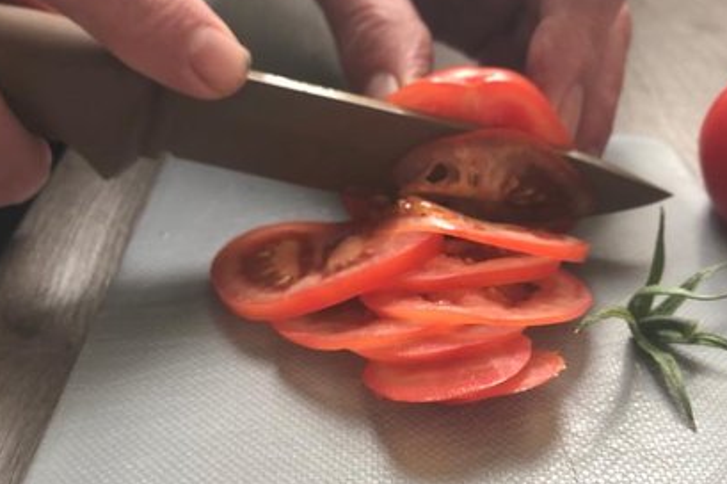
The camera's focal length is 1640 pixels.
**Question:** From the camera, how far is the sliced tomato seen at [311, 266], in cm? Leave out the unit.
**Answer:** 42.4

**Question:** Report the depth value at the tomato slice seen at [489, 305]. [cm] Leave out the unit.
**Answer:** 39.4

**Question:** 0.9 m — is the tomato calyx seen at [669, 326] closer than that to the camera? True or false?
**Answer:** True

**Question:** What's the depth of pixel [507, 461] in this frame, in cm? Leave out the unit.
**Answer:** 36.5

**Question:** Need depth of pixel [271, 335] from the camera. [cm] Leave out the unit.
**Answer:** 40.4

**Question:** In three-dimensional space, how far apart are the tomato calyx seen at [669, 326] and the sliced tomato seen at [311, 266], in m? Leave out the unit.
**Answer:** 0.092

